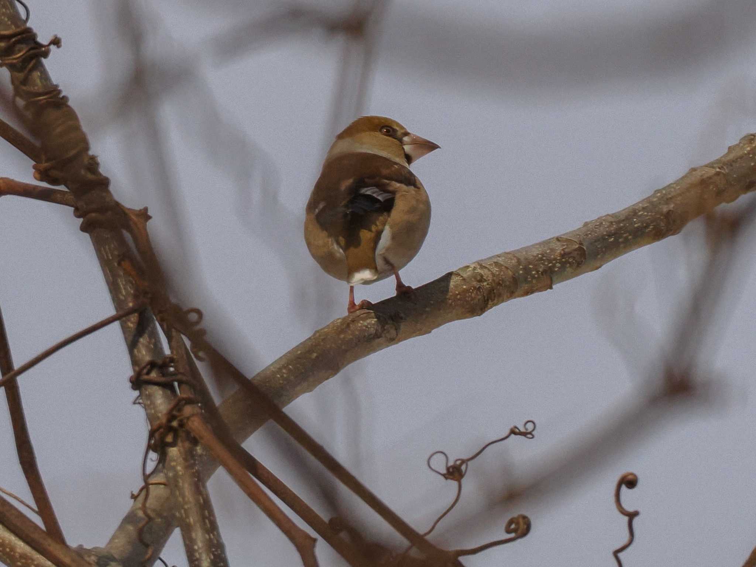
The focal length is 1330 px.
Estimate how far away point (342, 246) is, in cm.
85.8
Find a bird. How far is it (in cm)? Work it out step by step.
Location: (369, 205)
Edges: (351, 312), (384, 117)
Apparent size = sqrt((384 - 351)^2 + (312 - 117)^2) = 198 px
True size: about 13.0 cm
Depth = focal length * true size / apparent size = 1330 * 13.0 / 198 = 87.3 cm
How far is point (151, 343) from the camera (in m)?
0.586
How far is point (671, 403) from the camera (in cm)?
47.4
